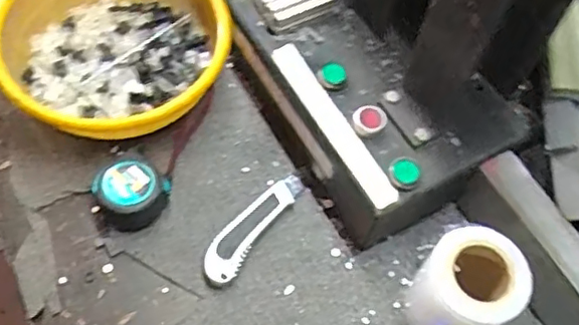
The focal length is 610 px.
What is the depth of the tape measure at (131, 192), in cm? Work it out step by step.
Edge pixels: (99, 171), (158, 217)
Actual size across the line of sight ≈ 7.1 cm
Size in pixels = √((158 - 99)² + (217 - 171)²) = 75 px
Depth = focal length · actual size / size in pixels = 610 · 7.1 / 75 = 57.7 cm
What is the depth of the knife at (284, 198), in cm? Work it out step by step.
Edge pixels: (295, 175), (209, 283)
Actual size across the line of sight ≈ 13.3 cm
Size in pixels = √((295 - 209)² + (283 - 175)²) = 138 px
Depth = focal length · actual size / size in pixels = 610 · 13.3 / 138 = 58.8 cm
